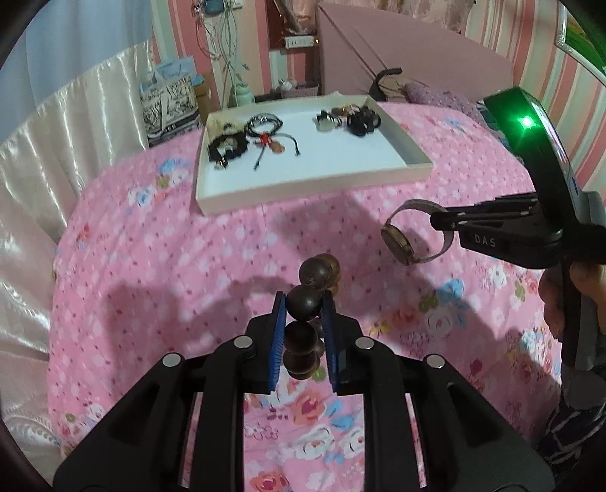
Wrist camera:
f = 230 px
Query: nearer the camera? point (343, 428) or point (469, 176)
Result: Point (343, 428).
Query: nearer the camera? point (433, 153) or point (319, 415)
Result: Point (319, 415).
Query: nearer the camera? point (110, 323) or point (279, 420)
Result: Point (279, 420).
